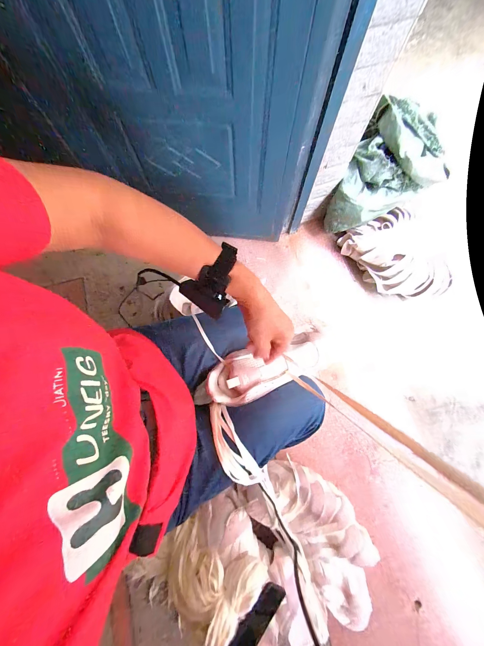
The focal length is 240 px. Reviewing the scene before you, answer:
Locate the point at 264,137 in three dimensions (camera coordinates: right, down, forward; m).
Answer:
(0.059, -0.493, 0.645)

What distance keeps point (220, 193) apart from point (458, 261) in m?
1.067

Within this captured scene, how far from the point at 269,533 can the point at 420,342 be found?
0.880 metres

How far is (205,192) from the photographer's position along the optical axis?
0.801m

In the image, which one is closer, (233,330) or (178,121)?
(233,330)

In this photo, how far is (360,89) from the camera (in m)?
0.596

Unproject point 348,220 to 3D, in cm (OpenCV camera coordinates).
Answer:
(40.2, -38.6, 91.3)

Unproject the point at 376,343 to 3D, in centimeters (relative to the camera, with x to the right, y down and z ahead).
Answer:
(53.8, 8.2, 97.3)

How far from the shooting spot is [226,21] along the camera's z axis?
0.389m

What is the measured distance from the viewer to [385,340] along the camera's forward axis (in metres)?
0.978

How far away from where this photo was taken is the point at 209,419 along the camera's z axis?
44.3 cm

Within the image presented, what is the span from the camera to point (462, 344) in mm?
988

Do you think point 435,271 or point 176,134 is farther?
point 435,271

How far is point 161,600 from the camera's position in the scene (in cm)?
73.8

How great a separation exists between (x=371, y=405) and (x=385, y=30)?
0.990m

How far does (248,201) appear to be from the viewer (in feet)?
2.793

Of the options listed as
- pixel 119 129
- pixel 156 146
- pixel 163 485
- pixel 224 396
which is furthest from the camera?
pixel 156 146

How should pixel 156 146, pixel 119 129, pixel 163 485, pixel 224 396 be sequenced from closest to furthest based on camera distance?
pixel 163 485 < pixel 224 396 < pixel 119 129 < pixel 156 146

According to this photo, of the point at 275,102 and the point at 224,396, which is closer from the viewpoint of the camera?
the point at 224,396

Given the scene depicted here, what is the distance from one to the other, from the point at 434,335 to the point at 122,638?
1.452m

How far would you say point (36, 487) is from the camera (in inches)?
5.96

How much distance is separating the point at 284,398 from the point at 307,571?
0.582m

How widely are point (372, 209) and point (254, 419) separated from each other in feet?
2.869
